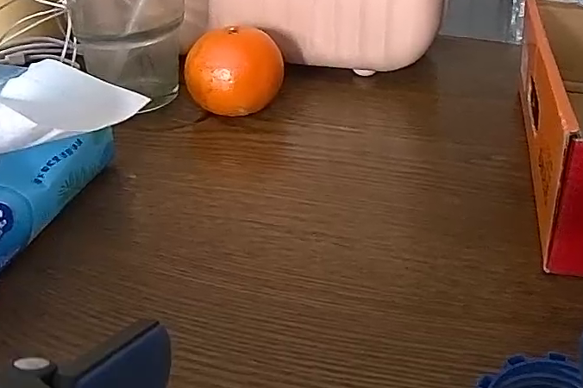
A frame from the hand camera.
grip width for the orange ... 6.3 cm
